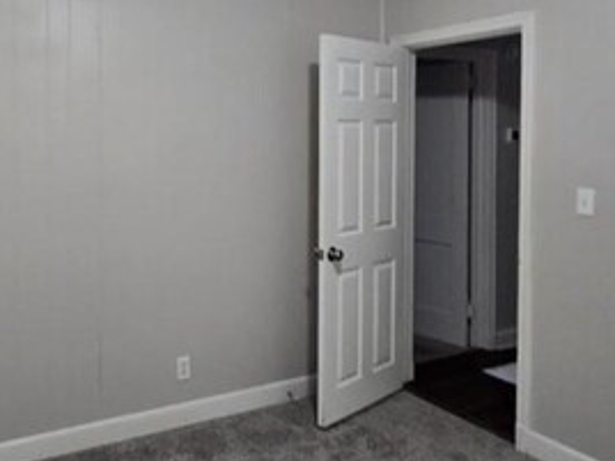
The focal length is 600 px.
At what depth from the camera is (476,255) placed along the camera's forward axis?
15.6ft

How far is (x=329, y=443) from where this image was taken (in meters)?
3.10

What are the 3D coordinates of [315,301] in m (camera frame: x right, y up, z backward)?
(0.00, -0.38, -3.60)

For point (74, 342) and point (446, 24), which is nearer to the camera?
point (74, 342)

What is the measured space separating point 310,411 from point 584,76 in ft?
6.82

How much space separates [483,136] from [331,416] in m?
2.38

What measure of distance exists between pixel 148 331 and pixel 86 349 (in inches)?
12.5

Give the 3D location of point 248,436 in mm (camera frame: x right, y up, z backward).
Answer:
(-321, -971, -3084)

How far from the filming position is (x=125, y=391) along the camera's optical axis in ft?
9.58

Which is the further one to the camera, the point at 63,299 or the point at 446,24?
the point at 446,24

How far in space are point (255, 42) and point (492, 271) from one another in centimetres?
257

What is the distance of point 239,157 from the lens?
3165 millimetres

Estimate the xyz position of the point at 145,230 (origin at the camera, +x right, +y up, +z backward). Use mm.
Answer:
(-804, 3, -2876)

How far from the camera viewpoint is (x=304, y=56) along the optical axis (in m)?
3.32

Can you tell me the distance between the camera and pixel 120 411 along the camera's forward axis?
2.92 m

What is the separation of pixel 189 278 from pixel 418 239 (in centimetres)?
232

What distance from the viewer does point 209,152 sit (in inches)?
120

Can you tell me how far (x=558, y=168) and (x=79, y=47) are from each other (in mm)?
2226

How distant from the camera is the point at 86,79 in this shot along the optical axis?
8.43 feet

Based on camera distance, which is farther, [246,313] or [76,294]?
[246,313]

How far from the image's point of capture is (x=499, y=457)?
3.14 metres
